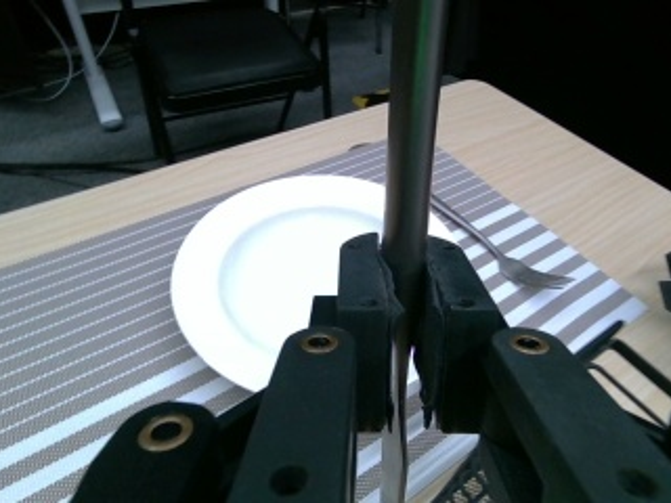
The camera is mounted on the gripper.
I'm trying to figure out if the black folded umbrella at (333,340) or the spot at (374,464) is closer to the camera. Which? No black folded umbrella in view
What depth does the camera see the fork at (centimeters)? 38.8
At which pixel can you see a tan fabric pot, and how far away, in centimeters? Not in the image
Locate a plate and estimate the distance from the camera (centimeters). (263,273), 35.7 centimetres
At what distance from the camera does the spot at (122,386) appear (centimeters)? 29.8
